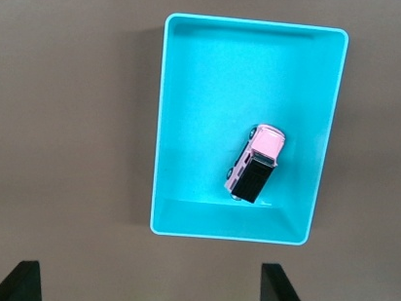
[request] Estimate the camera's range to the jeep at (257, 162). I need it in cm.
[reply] Maybe 59.2 cm.
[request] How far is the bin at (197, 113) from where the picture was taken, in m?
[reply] The depth is 0.616 m.
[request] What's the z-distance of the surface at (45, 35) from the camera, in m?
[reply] That's 0.564 m.
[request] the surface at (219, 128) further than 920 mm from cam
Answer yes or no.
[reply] no
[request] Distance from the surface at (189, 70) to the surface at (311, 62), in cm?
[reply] It's about 18.5 cm.
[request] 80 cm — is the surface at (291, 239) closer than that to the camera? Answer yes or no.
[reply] yes
